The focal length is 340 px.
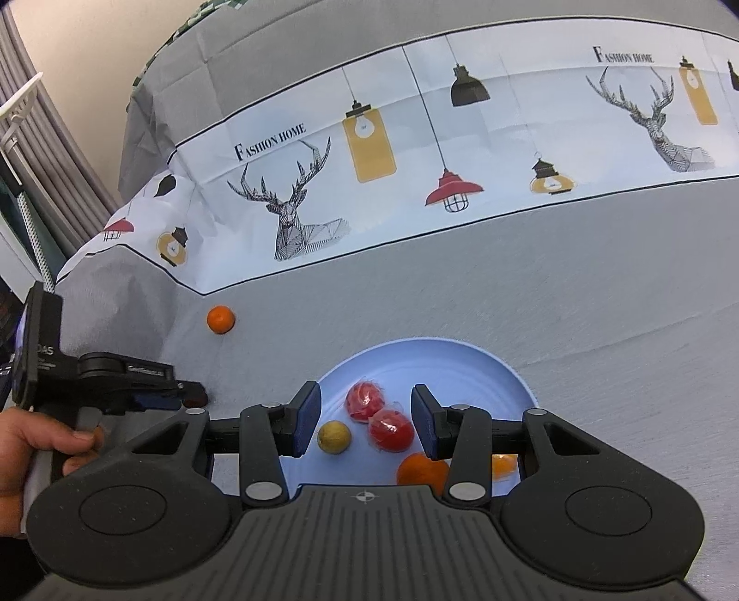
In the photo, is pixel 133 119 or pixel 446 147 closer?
pixel 446 147

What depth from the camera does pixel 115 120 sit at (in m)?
0.654

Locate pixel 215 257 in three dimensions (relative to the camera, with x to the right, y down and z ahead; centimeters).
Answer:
(-25.9, -9.1, 55.2)

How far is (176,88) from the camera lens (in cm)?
45.9

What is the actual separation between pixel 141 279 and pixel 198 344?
0.137m

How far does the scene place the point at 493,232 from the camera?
0.372 m

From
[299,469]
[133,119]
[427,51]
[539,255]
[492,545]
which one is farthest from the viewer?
[133,119]

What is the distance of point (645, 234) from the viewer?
0.280m

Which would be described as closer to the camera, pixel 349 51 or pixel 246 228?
pixel 349 51

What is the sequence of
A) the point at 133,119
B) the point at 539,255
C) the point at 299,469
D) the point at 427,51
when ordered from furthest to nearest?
the point at 133,119 > the point at 427,51 > the point at 539,255 > the point at 299,469

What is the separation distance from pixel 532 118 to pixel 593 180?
0.125 meters

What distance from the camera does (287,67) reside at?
0.438 metres

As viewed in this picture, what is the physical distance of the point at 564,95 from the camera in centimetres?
37.3

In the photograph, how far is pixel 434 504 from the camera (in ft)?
0.178

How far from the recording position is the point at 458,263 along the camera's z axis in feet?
1.178

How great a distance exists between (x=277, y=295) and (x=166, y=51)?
0.549 meters

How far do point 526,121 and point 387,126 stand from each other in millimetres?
206

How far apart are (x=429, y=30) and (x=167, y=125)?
1.542ft

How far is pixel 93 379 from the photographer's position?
0.626 feet

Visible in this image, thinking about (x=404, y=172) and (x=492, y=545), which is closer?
(x=492, y=545)

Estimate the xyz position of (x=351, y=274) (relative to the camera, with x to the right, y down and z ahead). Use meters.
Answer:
(-0.018, -0.043, 0.414)

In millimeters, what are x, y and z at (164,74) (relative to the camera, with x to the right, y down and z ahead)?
(-378, -442, 451)

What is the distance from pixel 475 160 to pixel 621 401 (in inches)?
14.37
